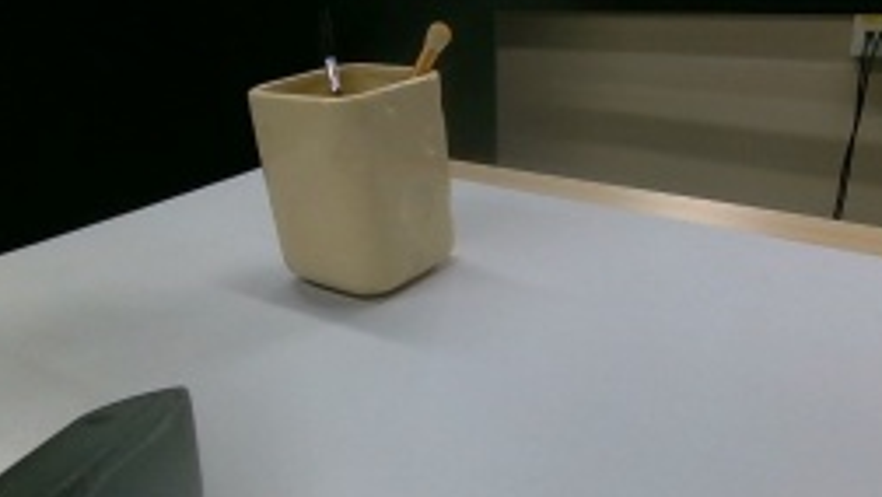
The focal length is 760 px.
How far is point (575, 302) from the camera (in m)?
0.41
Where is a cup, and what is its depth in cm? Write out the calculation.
Position in the image: (355, 183)
Endpoints: (266, 190), (447, 150)
Apparent size = √((447 - 266)² + (190 - 150)²) = 185 px
Real size ≈ 10.1 cm
Distance from the camera = focal length · real size / apparent size = 760 · 10.1 / 185 = 41.5 cm
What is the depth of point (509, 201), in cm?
55.2
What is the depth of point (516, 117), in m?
1.81
